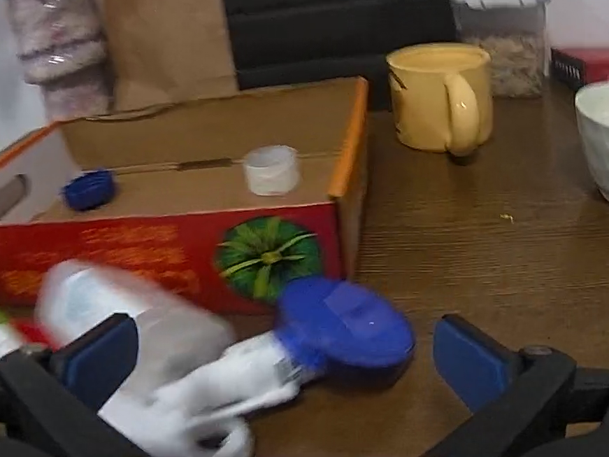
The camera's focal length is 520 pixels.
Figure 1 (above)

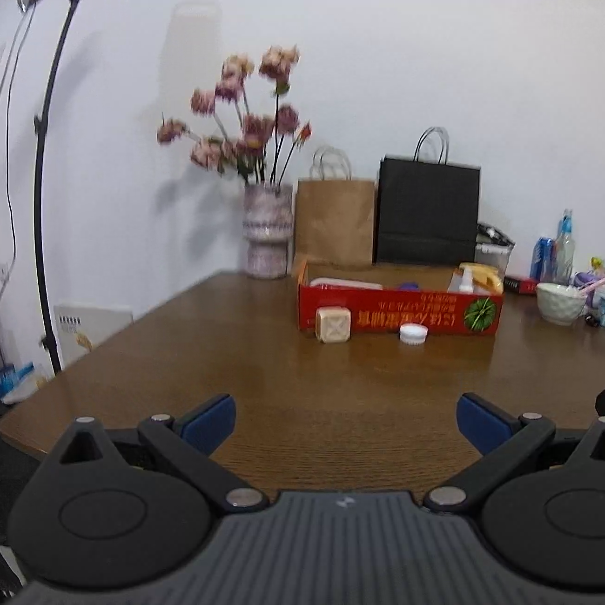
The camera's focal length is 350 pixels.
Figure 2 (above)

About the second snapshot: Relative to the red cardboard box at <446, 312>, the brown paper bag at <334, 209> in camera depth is farther.
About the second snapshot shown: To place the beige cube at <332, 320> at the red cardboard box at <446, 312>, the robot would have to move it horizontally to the right in the image.
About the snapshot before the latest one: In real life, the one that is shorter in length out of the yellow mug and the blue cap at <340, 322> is the blue cap.
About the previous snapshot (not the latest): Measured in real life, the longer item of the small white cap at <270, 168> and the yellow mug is the yellow mug.
